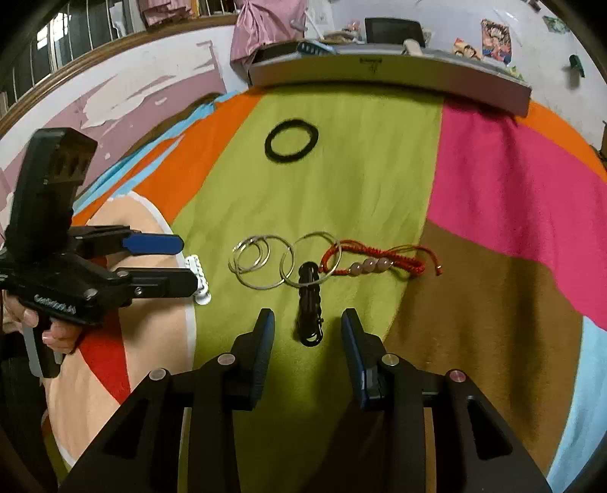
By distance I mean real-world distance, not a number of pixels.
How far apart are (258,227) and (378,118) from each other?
0.473 ft

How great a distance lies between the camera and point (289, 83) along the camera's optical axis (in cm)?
23.5

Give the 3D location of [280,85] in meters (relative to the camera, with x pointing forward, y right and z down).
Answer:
(0.244, -0.033, -0.223)

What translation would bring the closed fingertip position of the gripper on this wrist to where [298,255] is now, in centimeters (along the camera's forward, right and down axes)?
(3.2, -0.6, -3.6)

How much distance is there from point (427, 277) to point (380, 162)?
0.094 meters

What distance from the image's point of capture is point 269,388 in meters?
0.111

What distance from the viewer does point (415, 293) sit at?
119 mm

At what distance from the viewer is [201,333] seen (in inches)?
5.37

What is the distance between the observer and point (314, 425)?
9.5cm

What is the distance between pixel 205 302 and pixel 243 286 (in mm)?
30

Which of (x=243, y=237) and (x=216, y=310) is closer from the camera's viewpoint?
(x=216, y=310)

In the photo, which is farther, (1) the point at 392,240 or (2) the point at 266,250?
(2) the point at 266,250

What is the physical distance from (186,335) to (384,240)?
14.3 centimetres

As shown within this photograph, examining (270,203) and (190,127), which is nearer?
(270,203)

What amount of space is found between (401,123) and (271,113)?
149 mm

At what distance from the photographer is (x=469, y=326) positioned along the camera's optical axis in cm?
9.3

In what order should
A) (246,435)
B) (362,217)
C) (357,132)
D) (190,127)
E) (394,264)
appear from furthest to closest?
1. (190,127)
2. (357,132)
3. (362,217)
4. (394,264)
5. (246,435)

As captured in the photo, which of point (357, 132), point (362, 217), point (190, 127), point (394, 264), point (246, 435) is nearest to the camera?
point (246, 435)

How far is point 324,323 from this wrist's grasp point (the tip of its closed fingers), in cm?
1.0

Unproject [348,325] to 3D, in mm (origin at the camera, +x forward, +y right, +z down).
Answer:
(102, 19, 32)

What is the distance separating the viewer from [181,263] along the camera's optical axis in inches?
6.84

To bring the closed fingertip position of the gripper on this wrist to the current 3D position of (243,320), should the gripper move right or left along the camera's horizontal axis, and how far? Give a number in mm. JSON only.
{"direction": "left", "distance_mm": 40}

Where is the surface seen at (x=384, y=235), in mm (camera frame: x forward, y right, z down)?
(144, 51, -13)

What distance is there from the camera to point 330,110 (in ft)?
0.654

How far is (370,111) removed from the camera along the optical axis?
18.0 cm

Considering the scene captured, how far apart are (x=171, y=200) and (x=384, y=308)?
0.748 feet

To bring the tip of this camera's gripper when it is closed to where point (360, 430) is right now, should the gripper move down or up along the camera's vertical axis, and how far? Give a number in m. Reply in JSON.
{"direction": "down", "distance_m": 0.047}
